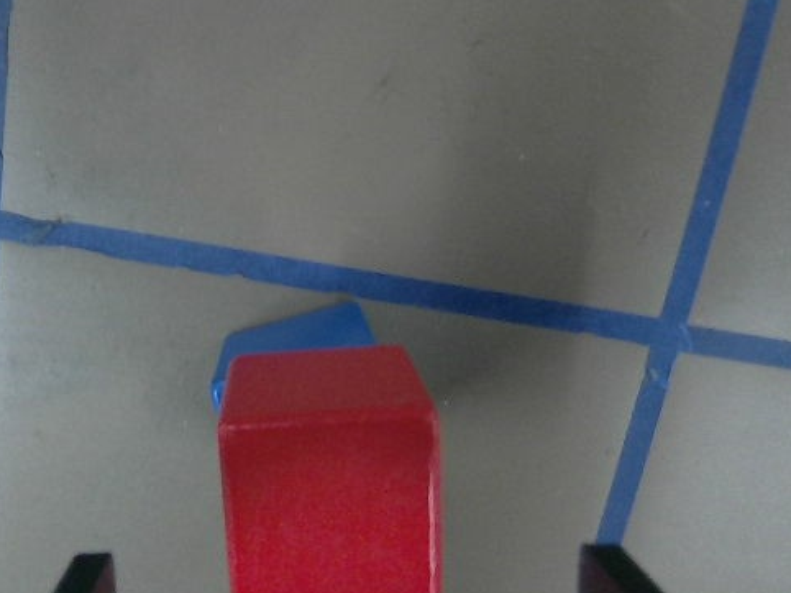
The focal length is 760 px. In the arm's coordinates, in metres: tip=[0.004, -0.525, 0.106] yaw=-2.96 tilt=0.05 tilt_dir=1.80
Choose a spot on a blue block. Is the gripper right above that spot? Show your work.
Blue block: at (338, 326)
Where the gripper would land: (339, 548)
Offset right in the image ≈ 0.005 m
Offset up in the image ≈ 0.034 m
Image right, in the arm's axes = (cos(yaw), sin(yaw)) = (cos(-2.96), sin(-2.96)) = (-0.984, -0.181)
Image up, in the arm's axes = (-sin(yaw), cos(yaw)) = (0.181, -0.984)
Move = offset right · image right + offset up · image up = 0.005 · (-0.984, -0.181) + 0.034 · (0.181, -0.984) = (0.001, -0.034) m
Goal = tip + move = (0.004, -0.525) + (0.001, -0.034) = (0.005, -0.559) m
Distance to move = √(0.001² + (-0.034)²) = 0.034 m
Lined up (within 0.02 m)? 0.034 ≥ 0.02, so no
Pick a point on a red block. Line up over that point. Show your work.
Red block: at (327, 436)
Where the gripper would land: (339, 548)
Offset right in the image ≈ -0.002 m
Offset up in the image ≈ 0.027 m
Image right, in the arm's axes = (cos(yaw), sin(yaw)) = (cos(-2.96), sin(-2.96)) = (-0.984, -0.181)
Image up, in the arm's axes = (-sin(yaw), cos(yaw)) = (0.181, -0.984)
Move = offset right · image right + offset up · image up = -0.002 · (-0.984, -0.181) + 0.027 · (0.181, -0.984) = (0.007, -0.026) m
Goal = tip + move = (0.004, -0.525) + (0.007, -0.026) = (0.011, -0.551) m
Distance to move = √(0.007² + (-0.026)²) = 0.027 m
Already lined up (within 0.02 m)? 0.027 ≥ 0.02, so no
